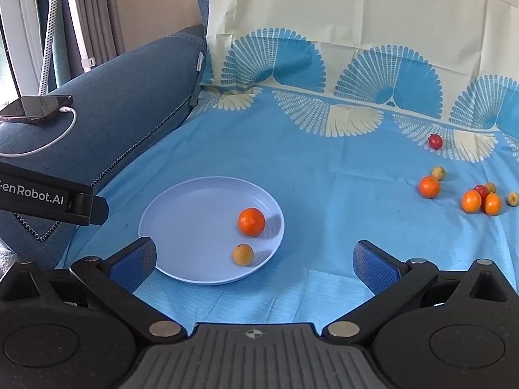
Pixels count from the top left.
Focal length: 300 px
### Where should a robot be, left or right of the red fruit at (435, 140), to push it away from the side edge of the picture it's nearest?
Right

### In standard image pixel coordinates, would the check x(the yellowish fruit at (243, 253)) > x(the red fruit at (435, 140)) pass?
No

